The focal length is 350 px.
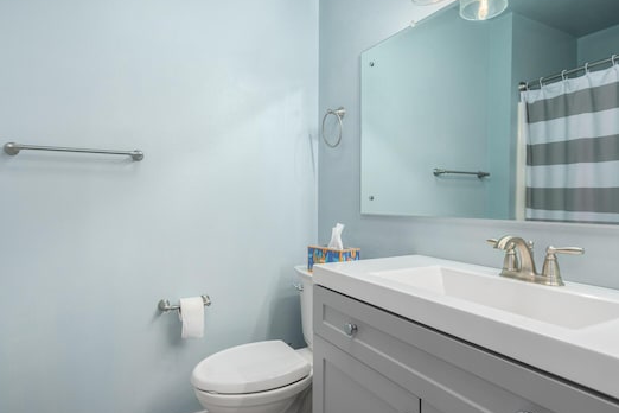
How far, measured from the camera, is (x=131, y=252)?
151 centimetres

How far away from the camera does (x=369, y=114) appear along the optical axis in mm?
1680

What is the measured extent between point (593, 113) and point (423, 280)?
2.11 feet

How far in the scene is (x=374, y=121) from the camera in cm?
166

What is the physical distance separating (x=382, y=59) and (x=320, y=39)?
0.55 meters

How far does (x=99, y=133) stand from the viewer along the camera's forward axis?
1.43 meters

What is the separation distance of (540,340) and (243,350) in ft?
3.94

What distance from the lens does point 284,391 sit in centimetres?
130

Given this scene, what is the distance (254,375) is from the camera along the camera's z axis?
1302 mm

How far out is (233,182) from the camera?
175cm

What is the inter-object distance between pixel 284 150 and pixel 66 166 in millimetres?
1019

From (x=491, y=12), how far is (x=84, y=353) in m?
2.02

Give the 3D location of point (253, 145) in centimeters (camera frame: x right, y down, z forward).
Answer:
(-30, -32, 180)

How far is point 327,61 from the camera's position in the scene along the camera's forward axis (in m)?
1.94

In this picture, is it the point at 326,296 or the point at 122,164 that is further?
the point at 122,164

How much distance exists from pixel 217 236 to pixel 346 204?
0.68 m

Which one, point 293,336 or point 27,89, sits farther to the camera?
point 293,336

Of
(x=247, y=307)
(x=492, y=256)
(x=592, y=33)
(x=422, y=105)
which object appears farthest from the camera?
(x=247, y=307)

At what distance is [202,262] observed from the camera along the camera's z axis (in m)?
1.68

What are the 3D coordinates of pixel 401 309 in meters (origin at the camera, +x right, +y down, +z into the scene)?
(0.21, 0.23, 0.83)

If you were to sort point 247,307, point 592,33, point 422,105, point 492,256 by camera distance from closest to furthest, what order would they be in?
1. point 592,33
2. point 492,256
3. point 422,105
4. point 247,307

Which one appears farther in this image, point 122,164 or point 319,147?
point 319,147

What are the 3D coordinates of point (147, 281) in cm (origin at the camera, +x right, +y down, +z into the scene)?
(-74, 34, 154)
